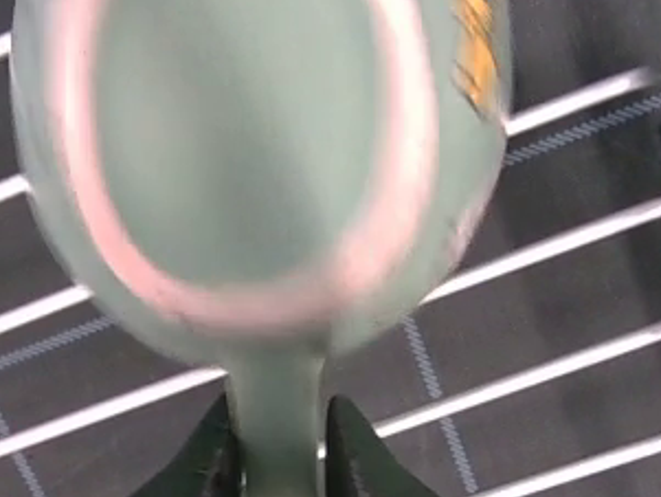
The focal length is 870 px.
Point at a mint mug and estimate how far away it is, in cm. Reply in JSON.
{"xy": [262, 71], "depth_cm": 9.6}
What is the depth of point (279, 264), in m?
0.104
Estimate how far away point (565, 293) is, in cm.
20.7
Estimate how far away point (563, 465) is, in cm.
22.0
